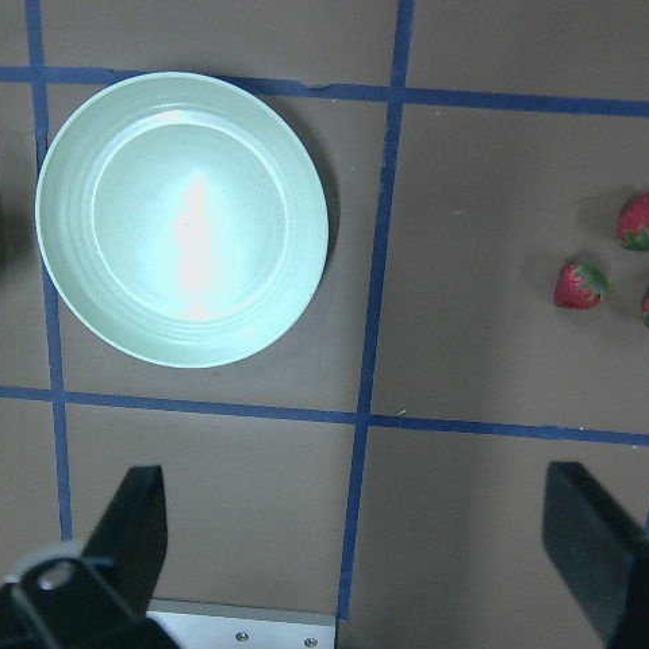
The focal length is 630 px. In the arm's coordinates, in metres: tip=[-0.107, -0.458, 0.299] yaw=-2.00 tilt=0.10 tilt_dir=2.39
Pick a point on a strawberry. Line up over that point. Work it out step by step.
Strawberry: at (644, 223)
Going straight down, the gripper lands at: (347, 252)
Error right in the image ≈ 0.189 m
Error up in the image ≈ 0.022 m
Image right, in the arm's axes = (cos(yaw), sin(yaw)) = (cos(-2.00), sin(-2.00)) = (-0.416, -0.909)
Image up, in the arm's axes = (-sin(yaw), cos(yaw)) = (0.909, -0.416)
Move = error right × image right + error up × image up = 0.189 × (-0.416, -0.909) + 0.022 × (0.909, -0.416) = (-0.059, -0.181) m
Goal = tip + move = (-0.107, -0.458) + (-0.059, -0.181) = (-0.166, -0.639) m
Distance to move = √((-0.059)² + (-0.181)²) = 0.190 m
Lined up already (within 0.02 m)? 0.190 ≥ 0.02, so no
